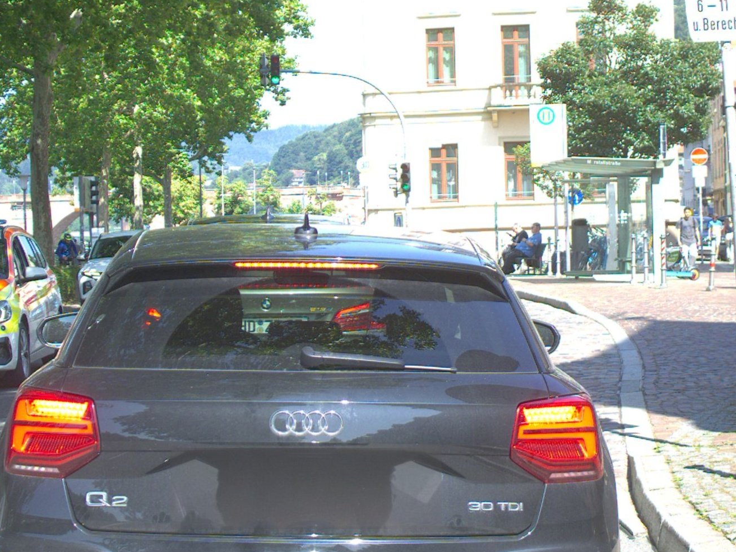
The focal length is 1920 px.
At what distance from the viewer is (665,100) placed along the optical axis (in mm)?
43345

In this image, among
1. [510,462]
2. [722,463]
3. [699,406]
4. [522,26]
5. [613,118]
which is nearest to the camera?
[510,462]

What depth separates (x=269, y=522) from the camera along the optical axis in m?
5.00

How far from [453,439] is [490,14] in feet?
212

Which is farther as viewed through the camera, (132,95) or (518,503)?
(132,95)

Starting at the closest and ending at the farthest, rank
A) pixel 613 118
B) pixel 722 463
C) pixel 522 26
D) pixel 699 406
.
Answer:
pixel 722 463, pixel 699 406, pixel 613 118, pixel 522 26

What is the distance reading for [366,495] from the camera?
4.90 meters

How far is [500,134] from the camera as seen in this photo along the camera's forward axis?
2707 inches

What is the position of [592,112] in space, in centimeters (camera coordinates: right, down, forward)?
(507, -367, 4344)

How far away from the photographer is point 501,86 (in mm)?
68705

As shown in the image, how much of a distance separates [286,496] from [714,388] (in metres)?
11.1

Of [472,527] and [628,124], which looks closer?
[472,527]

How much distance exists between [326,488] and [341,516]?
0.08m

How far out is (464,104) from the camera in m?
68.9

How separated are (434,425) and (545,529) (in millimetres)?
432

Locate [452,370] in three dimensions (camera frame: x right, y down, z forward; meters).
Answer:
(0.24, 0.26, 5.38)

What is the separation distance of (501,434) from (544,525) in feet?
0.86

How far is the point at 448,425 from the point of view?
4885 millimetres

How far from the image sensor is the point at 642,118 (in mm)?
43139

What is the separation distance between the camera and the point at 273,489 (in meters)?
4.95

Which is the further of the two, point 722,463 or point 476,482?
point 722,463

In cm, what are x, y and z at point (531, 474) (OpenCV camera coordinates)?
(42, 51, 499)

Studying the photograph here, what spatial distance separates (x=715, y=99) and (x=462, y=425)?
39.3 metres
